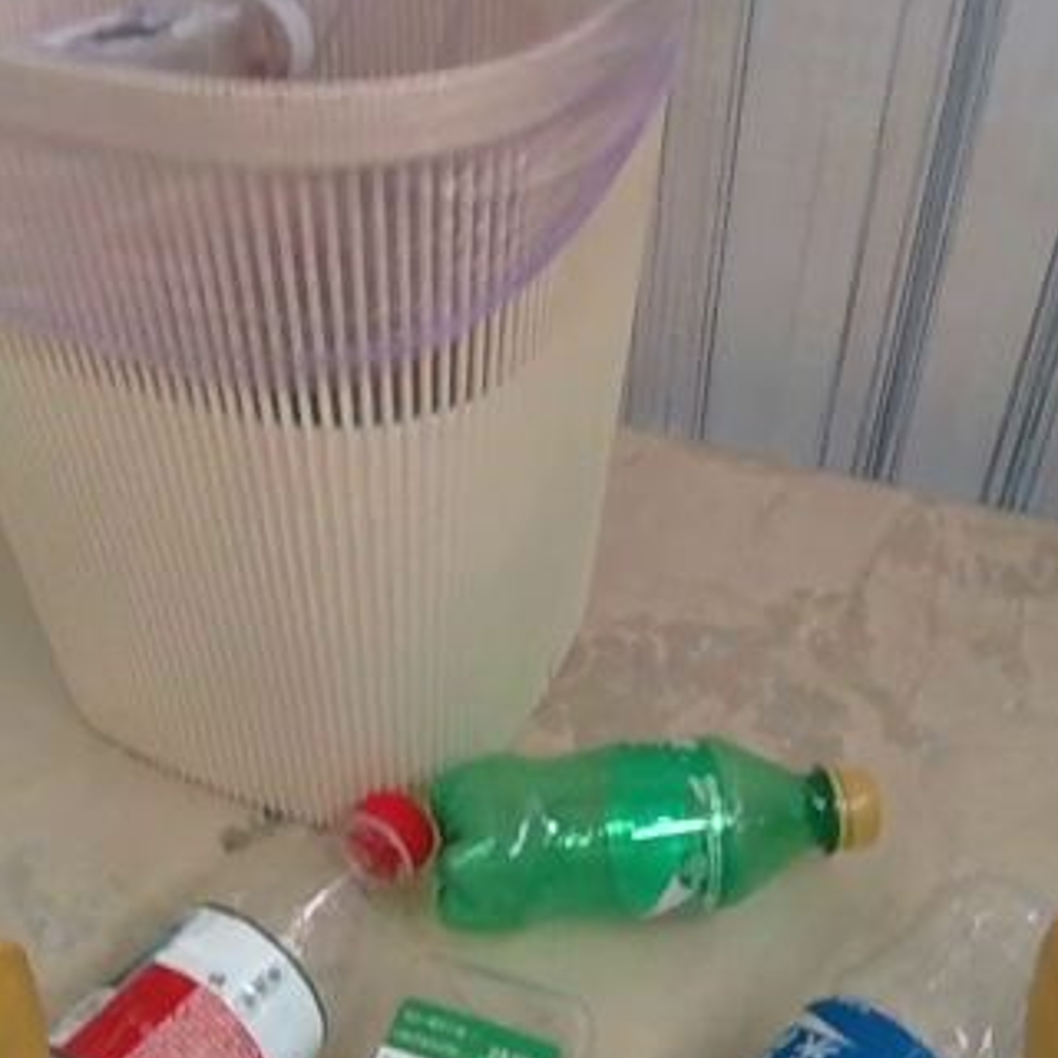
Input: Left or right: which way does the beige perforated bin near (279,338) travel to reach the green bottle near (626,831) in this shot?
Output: right
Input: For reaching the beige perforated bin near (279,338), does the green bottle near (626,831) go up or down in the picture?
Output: up
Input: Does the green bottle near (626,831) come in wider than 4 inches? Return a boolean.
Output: False
